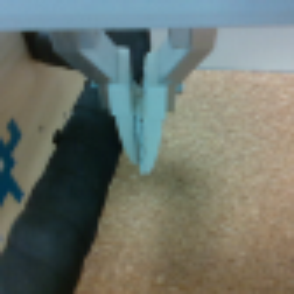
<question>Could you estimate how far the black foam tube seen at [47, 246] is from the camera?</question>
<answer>I'd say 10.5 in.</answer>
